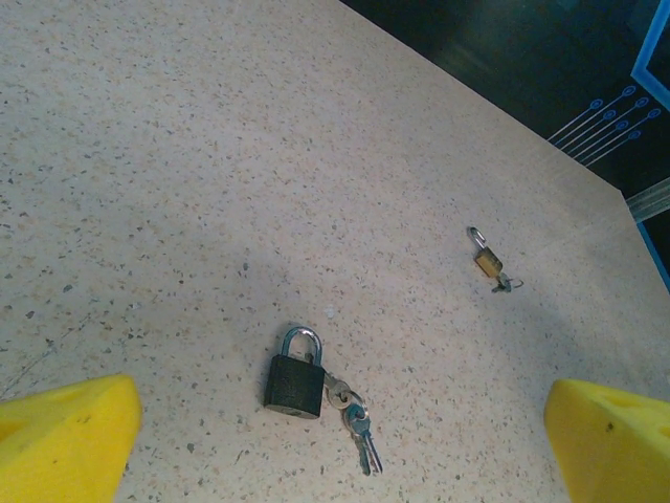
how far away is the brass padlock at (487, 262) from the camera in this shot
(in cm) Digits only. 39.3
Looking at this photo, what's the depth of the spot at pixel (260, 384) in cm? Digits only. 22.6
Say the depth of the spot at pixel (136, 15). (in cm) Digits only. 30.5
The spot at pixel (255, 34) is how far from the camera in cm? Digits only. 37.6
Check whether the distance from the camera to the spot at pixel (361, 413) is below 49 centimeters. Yes.
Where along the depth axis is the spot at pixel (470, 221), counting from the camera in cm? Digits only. 42.7
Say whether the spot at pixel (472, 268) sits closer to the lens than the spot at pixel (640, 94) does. Yes.
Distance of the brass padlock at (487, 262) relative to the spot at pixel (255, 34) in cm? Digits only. 30.7
